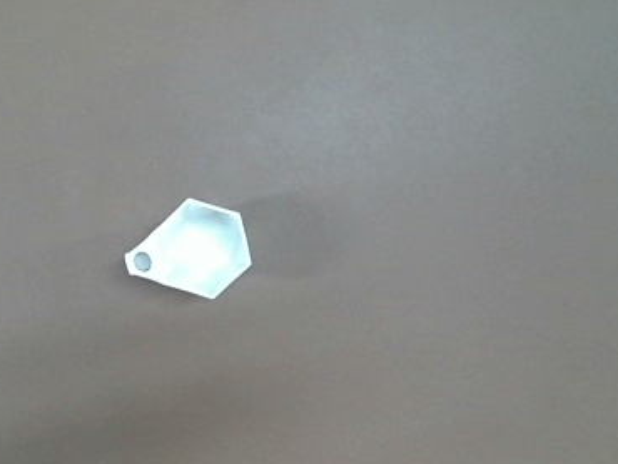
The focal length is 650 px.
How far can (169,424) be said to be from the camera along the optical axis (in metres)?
0.647

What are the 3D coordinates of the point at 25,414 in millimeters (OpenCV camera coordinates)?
(-294, 190, 635)

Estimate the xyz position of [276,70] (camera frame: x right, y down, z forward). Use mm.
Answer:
(-33, -154, 636)

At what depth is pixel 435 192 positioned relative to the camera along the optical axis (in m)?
0.652

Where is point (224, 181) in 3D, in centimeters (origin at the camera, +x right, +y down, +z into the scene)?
(-8.4, -5.0, 63.9)

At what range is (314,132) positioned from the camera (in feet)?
2.108

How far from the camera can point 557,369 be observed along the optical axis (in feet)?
2.192

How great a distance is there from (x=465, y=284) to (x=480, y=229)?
5.6 centimetres

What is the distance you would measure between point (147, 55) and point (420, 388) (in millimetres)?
425

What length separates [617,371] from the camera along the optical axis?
673mm

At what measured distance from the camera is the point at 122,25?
61.9 cm

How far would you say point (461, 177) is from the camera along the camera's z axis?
650mm

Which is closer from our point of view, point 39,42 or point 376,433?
point 39,42

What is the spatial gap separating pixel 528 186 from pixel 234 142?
28.9cm

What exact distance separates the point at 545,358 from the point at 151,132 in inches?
17.85

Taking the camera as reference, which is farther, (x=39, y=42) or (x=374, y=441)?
(x=374, y=441)

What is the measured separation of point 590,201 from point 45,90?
542mm

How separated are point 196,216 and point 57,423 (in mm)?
263

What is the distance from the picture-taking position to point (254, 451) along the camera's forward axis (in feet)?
2.144

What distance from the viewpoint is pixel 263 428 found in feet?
2.141
